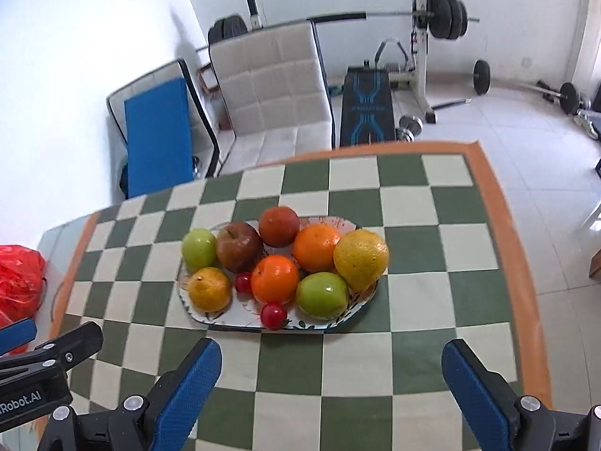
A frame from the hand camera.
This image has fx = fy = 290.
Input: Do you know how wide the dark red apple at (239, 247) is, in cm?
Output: Somewhere near 6.1cm.
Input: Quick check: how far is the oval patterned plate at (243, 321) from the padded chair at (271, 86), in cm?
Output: 92.2cm or so.
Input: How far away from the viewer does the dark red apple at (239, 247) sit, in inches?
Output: The dark red apple at (239, 247) sits about 13.7in away.
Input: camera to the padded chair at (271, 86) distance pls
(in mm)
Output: Somewhere near 917mm.
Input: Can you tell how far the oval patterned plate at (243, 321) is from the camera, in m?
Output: Estimated at 0.342m.
